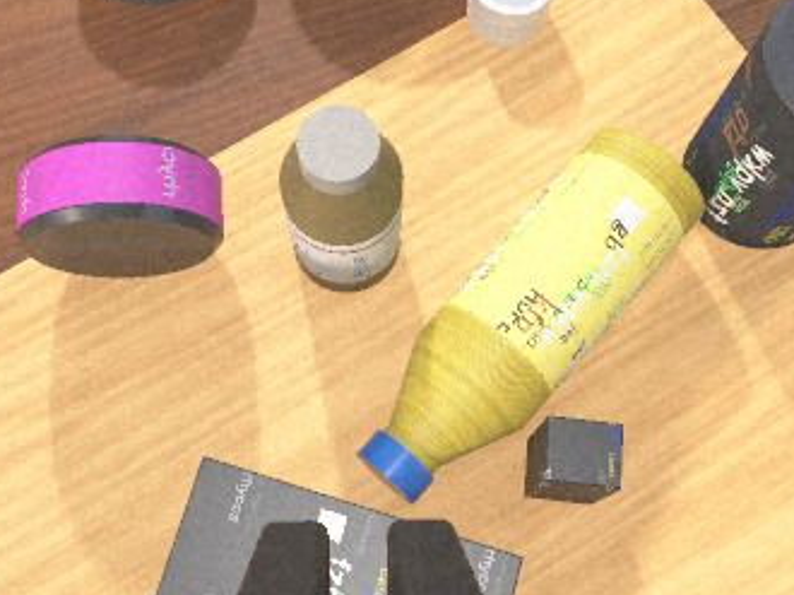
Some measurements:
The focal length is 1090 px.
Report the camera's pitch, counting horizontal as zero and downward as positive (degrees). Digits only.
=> 74
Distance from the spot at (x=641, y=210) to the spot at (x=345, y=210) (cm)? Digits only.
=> 12.2
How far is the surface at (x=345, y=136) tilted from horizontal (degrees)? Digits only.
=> 0
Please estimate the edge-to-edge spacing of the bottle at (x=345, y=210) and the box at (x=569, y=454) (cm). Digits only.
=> 9.3
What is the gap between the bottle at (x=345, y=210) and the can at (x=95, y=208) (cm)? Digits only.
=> 2.7
